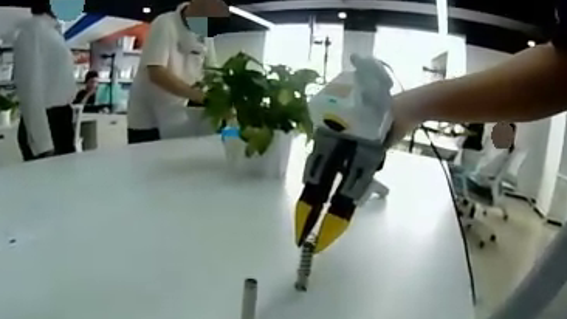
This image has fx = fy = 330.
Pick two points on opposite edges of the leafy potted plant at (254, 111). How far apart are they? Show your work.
Physical size ≈ 27.6 cm
Opposite edges: (240, 169), (266, 69)
Size in the image = √((266 - 240)² + (169 - 69)²) = 103 px
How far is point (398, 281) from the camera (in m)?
0.396
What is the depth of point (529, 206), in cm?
408.6
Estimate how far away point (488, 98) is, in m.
0.296
